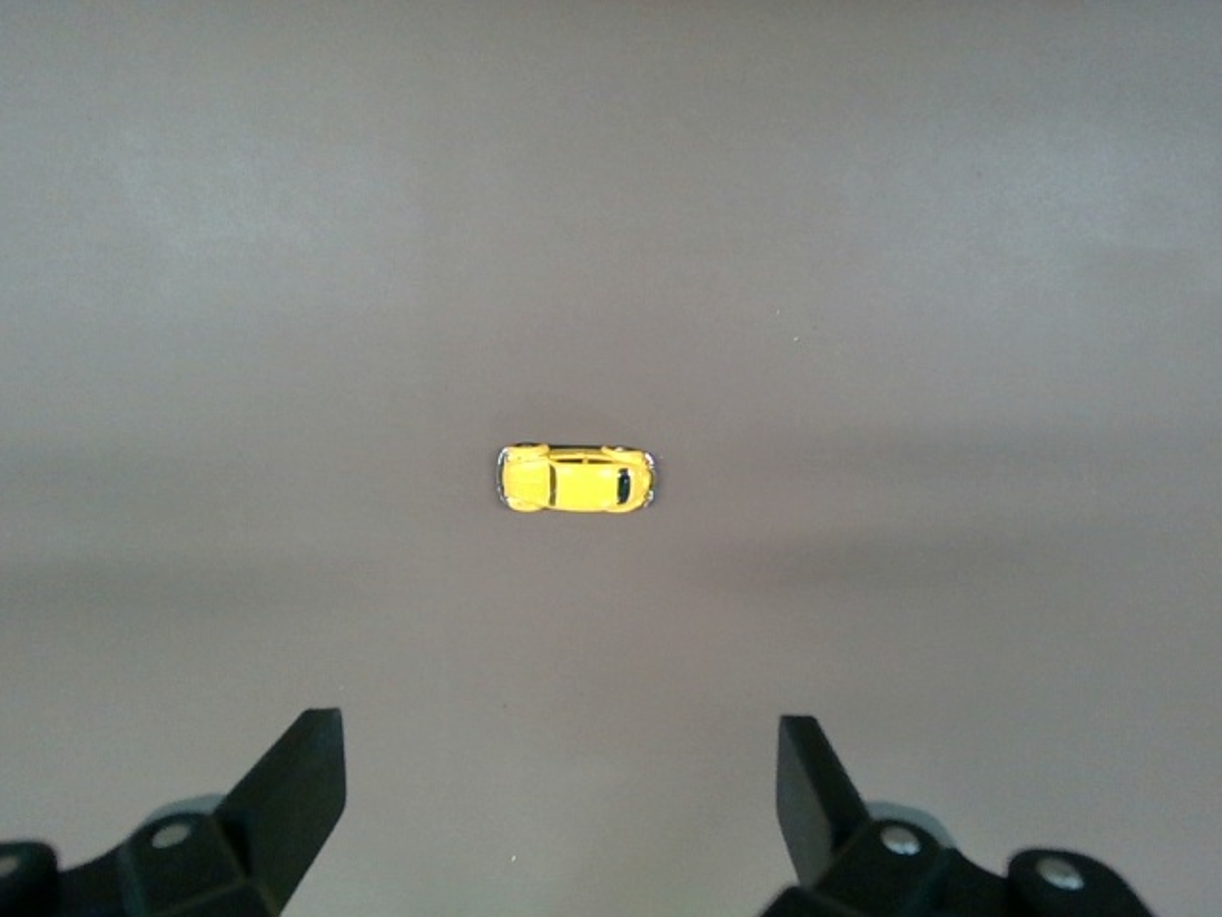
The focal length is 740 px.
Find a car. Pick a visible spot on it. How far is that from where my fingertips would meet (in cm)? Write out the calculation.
Where the fingertips would meet: at (567, 730), depth ≈ 16.4 cm
Car: at (575, 480), depth ≈ 51.0 cm
Forward = object depth − fingertip depth = 51.0 − 16.4 = 34.6 cm
Right of the fingertips ≈ -1.7 cm
Down from the fingertips ≈ -4.7 cm
Straight-line distance = √(forward² + right² + down²) = √(34.6² + (-1.7)² + (-4.7)²) = 35.0 cm
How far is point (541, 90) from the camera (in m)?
0.487
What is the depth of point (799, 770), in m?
0.130
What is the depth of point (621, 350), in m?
0.525
